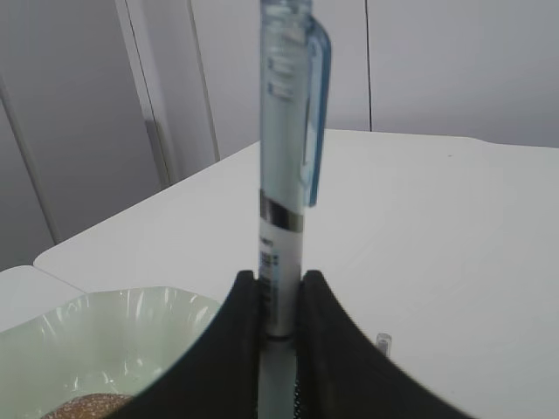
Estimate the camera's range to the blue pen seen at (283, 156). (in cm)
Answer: I'd estimate 9.6cm.
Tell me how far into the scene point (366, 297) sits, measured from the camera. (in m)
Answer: I'd say 0.411m.
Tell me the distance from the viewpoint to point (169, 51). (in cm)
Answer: Estimated at 116.4cm.
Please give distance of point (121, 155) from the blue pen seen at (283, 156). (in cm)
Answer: approx 116.3cm
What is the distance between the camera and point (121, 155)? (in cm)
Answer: 117.1cm.
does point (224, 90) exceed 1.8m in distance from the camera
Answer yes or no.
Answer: no
